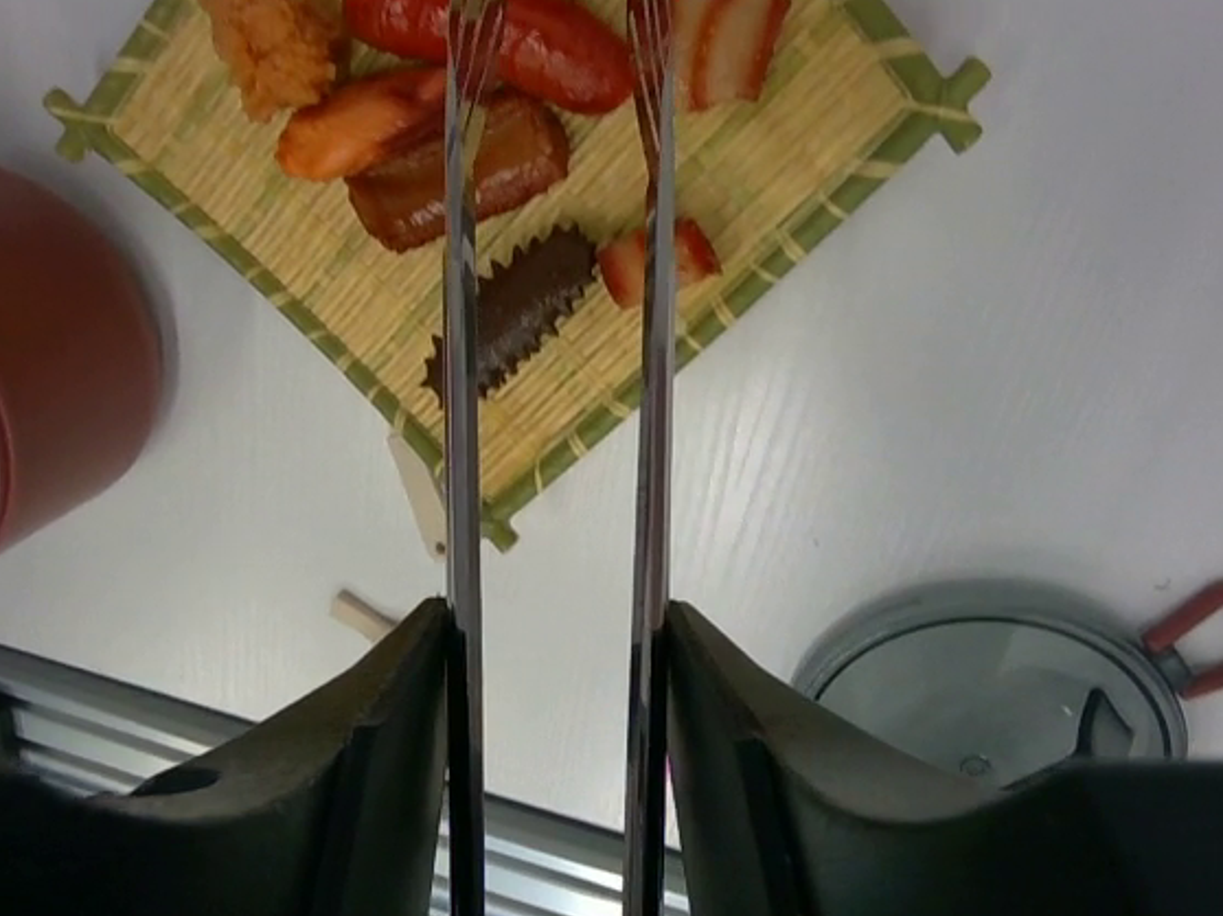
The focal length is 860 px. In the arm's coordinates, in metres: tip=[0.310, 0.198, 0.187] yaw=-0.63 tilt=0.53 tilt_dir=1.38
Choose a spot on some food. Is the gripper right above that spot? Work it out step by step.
Food: pixel (559, 53)
Spot straight below the gripper: (681, 372)
Error right in the picture: about -0.034 m
Error up in the picture: about 0.100 m
Picture right, in the arm's axes = (cos(yaw), sin(yaw)) = (cos(-0.63), sin(-0.63)) = (0.808, -0.589)
Picture up, in the arm's axes = (-sin(yaw), cos(yaw)) = (0.589, 0.808)
Move = error right * picture right + error up * picture up = -0.034 * (0.808, -0.589) + 0.100 * (0.589, 0.808) = (0.031, 0.101) m
Target = tip + move = (0.310, 0.198) + (0.031, 0.101) = (0.341, 0.299) m
Length of the move = sqrt(0.031^2 + 0.101^2) = 0.106 m
Lined up (within 0.02 m)? 0.106 >= 0.02, so no
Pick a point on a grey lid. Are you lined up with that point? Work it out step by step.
Grey lid: pixel (998, 680)
Spot straight below the gripper: (681, 372)
Error right in the picture: about 0.122 m
Error up in the picture: about -0.108 m
Picture right, in the arm's axes = (cos(yaw), sin(yaw)) = (cos(-0.63), sin(-0.63)) = (0.808, -0.589)
Picture up, in the arm's axes = (-sin(yaw), cos(yaw)) = (0.589, 0.808)
Move = error right * picture right + error up * picture up = 0.122 * (0.808, -0.589) + (-0.108) * (0.589, 0.808) = (0.035, -0.159) m
Target = tip + move = (0.310, 0.198) + (0.035, -0.159) = (0.345, 0.039) m
Length of the move = sqrt(0.035^2 + (-0.159)^2) = 0.163 m
Lined up (within 0.02 m)? 0.163 >= 0.02, so no
